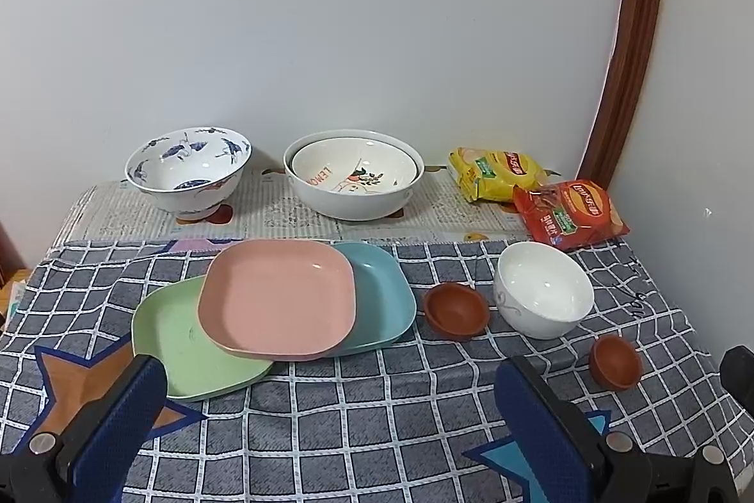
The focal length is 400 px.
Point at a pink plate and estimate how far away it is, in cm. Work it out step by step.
Position in the image: (272, 299)
Opposite edges: (199, 299), (354, 299)
Size in the image = 354 - 199 = 155 px
True size ≈ 14.4 cm
Distance from the camera = focal length × true size / size in the image = 400 × 14.4 / 155 = 37.2 cm
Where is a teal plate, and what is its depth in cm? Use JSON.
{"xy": [386, 302], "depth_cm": 42.0}
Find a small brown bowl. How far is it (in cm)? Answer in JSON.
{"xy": [457, 311], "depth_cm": 40.9}
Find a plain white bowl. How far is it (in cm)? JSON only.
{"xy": [542, 291], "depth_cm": 41.8}
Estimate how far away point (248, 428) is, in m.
0.300
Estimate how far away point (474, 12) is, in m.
0.509
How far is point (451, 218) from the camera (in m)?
0.551
